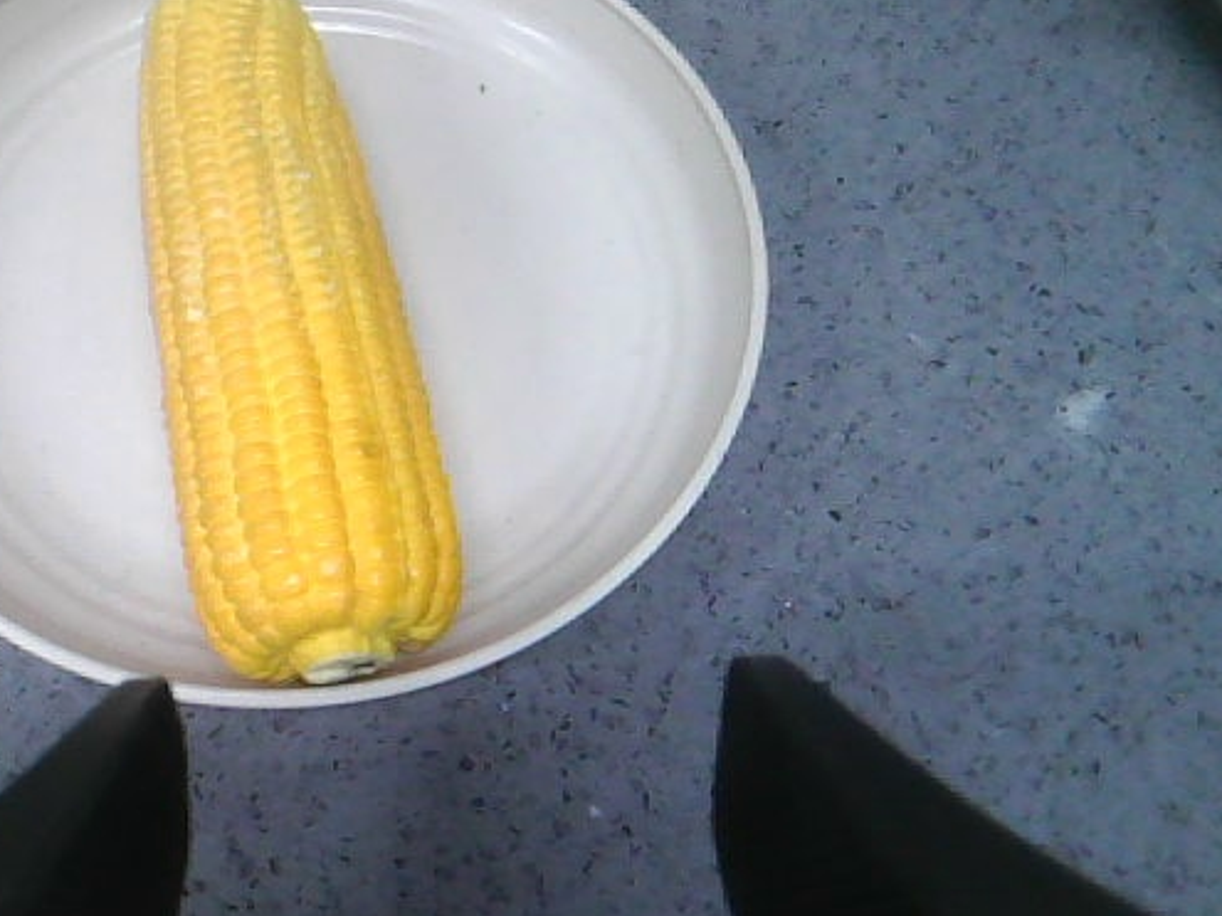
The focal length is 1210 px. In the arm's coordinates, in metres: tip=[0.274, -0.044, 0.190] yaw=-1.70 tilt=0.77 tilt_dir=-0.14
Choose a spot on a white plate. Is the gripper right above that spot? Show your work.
White plate: at (566, 196)
Spot straight below the gripper: (430, 834)
Offset right in the image ≈ 0.031 m
Offset up in the image ≈ 0.142 m
Image right, in the arm's axes = (cos(yaw), sin(yaw)) = (cos(-1.70), sin(-1.70)) = (-0.129, -0.992)
Image up, in the arm's axes = (-sin(yaw), cos(yaw)) = (0.992, -0.129)
Move = offset right · image right + offset up · image up = 0.031 · (-0.129, -0.992) + 0.142 · (0.992, -0.129) = (0.137, -0.049) m
Goal = tip + move = (0.274, -0.044) + (0.137, -0.049) = (0.411, -0.093) m
Distance to move = √(0.137² + (-0.049)²) = 0.145 m
Lined up (within 0.02 m)? 0.145 ≥ 0.02, so no
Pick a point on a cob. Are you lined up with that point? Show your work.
Cob: at (319, 537)
Spot straight below the gripper: (430, 834)
Offset right in the image ≈ -0.020 m
Offset up in the image ≈ 0.043 m
Image right, in the arm's axes = (cos(yaw), sin(yaw)) = (cos(-1.70), sin(-1.70)) = (-0.129, -0.992)
Image up, in the arm's axes = (-sin(yaw), cos(yaw)) = (0.992, -0.129)
Move = offset right · image right + offset up · image up = -0.020 · (-0.129, -0.992) + 0.043 · (0.992, -0.129) = (0.045, 0.014) m
Goal = tip + move = (0.274, -0.044) + (0.045, 0.014) = (0.319, -0.030) m
Distance to move = √(0.045² + 0.014²) = 0.047 m
Lined up (within 0.02 m)? 0.047 ≥ 0.02, so no
